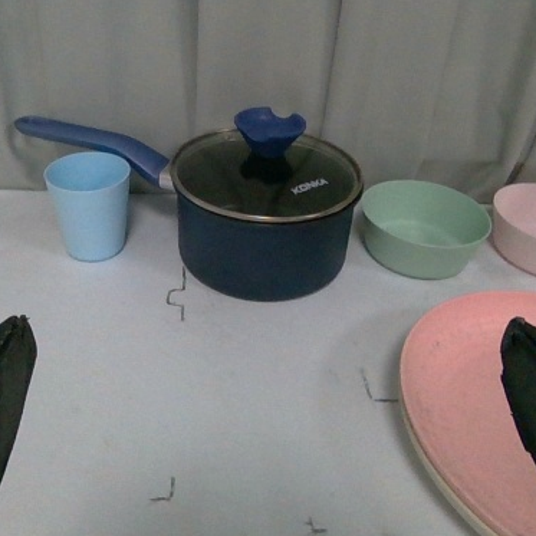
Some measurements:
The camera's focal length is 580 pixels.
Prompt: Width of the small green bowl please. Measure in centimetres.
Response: Somewhere near 12.0 centimeters.

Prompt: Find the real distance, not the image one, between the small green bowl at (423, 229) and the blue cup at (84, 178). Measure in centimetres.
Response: 35.0 centimeters or so.

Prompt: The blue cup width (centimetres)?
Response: It measures about 6.4 centimeters.

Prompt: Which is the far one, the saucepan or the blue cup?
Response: The more distant is the blue cup.

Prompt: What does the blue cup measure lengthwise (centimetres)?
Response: It's about 10.4 centimeters long.

